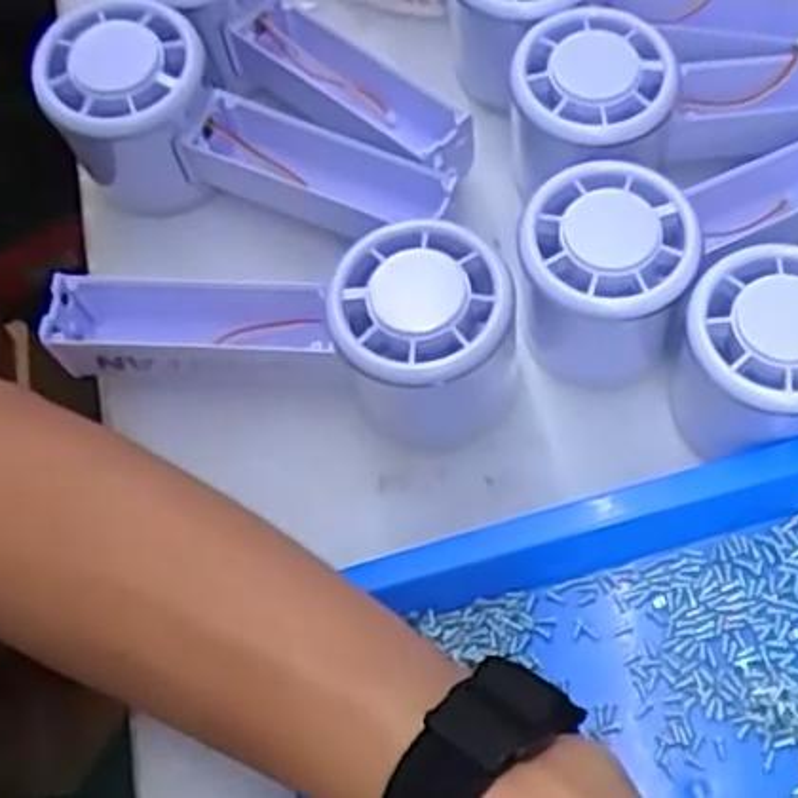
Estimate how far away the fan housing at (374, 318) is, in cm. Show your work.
Endpoints: (39, 336), (513, 336)
Physical size ≈ 15.9 cm
Size in the image = 513 - 39 = 474 px
Focal length ≈ 1070 px
Distance from the camera = focal length · physical size / size in the image = 1070 · 15.9 / 474 = 35.9 cm
